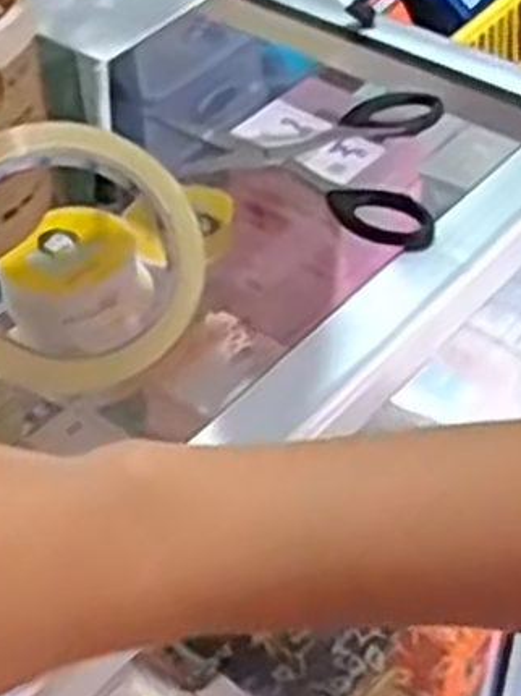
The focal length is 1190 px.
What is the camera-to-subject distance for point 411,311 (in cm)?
47.1

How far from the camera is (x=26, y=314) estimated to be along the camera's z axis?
0.71 metres

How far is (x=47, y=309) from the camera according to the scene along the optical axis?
70.4cm

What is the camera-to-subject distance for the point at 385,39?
60.2 centimetres

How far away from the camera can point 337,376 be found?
0.45m

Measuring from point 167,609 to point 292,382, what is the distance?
163mm

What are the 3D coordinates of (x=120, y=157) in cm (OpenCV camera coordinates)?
(-5.1, -7.0, 44.1)

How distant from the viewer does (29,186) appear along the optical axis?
477 millimetres

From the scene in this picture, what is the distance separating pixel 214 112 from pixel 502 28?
0.31 m

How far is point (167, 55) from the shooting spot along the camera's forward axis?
0.79 m

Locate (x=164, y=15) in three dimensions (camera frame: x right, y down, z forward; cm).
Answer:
(-4.6, -15.9, 57.2)

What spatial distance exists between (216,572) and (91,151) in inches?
8.06

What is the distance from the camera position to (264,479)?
29.9 centimetres

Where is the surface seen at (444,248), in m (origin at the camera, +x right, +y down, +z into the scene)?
(0.075, -0.041, 0.484)

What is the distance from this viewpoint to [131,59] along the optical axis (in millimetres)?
789
